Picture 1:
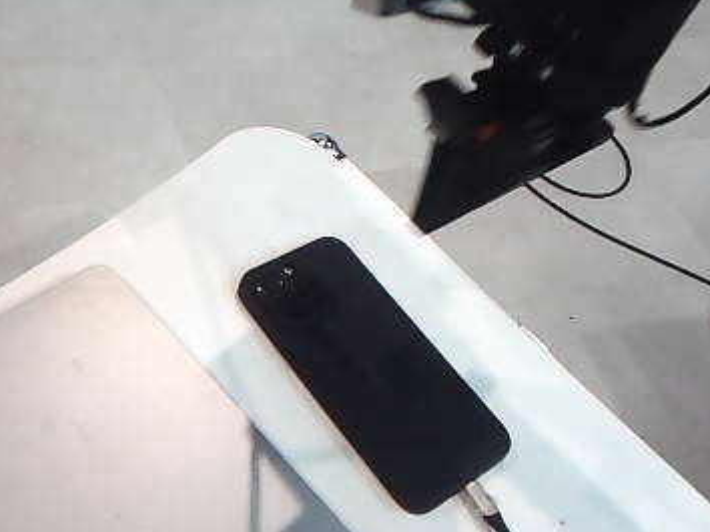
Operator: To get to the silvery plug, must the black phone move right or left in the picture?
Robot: right
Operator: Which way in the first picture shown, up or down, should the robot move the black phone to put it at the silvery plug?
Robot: down
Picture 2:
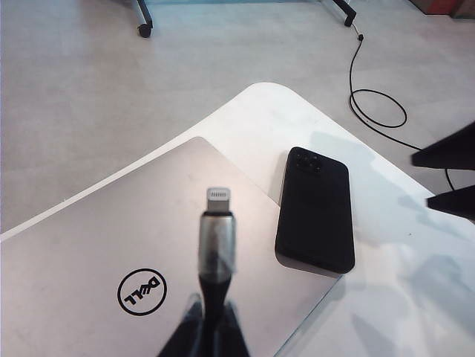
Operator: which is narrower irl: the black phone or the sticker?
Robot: the sticker
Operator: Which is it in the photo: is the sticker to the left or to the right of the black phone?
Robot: left
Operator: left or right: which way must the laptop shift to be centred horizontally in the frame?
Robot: right
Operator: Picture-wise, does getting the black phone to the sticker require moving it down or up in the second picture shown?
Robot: down
